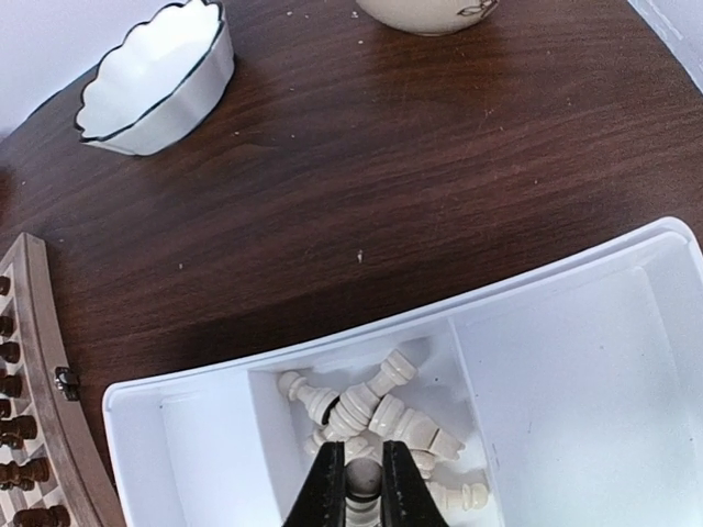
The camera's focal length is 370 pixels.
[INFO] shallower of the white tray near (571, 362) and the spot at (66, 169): the white tray near (571, 362)
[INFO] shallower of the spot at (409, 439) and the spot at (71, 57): the spot at (409, 439)
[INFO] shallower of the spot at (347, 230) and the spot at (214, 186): the spot at (347, 230)
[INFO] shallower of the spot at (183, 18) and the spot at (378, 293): the spot at (378, 293)
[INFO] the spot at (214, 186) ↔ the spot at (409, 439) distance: 17.6 cm
